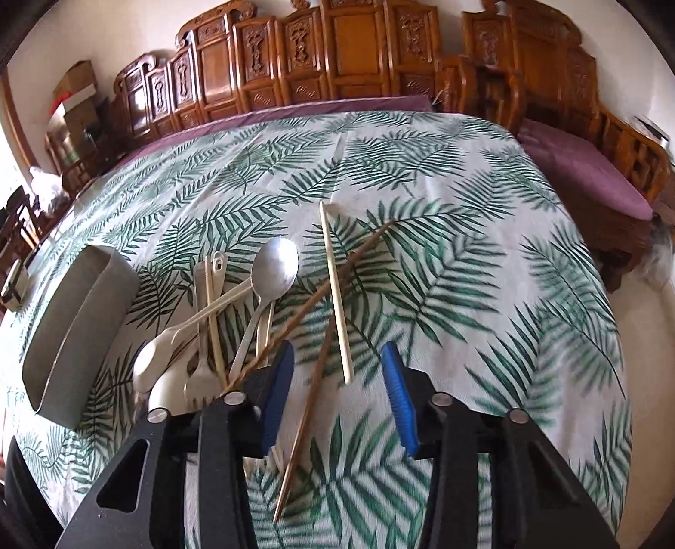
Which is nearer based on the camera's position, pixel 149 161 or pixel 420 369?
pixel 420 369

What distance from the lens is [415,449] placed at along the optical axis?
0.203ft

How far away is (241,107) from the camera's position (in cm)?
106.4

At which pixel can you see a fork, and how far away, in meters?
[201,380], 0.149 meters

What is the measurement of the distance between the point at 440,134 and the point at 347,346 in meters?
0.389

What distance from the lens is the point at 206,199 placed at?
1.080 ft

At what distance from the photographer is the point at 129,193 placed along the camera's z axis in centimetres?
43.7

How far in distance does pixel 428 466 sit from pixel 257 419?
0.112m

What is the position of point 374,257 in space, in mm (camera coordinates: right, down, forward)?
(31, -14, 221)

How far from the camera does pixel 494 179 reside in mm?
282

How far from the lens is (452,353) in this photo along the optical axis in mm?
160

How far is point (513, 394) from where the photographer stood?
0.133 metres

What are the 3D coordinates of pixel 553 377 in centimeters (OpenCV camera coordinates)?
(15.5, 7.2, 13.1)

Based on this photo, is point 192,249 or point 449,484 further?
point 192,249

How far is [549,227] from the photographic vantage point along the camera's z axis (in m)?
0.221

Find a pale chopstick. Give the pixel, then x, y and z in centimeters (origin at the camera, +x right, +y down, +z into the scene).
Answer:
[335, 294], at (-0.2, 1.5, 19.1)

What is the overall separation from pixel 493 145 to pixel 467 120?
0.114 metres

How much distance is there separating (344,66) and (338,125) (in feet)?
2.465

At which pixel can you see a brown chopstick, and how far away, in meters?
[313, 398], 0.154 meters

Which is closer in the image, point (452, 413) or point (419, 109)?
point (452, 413)
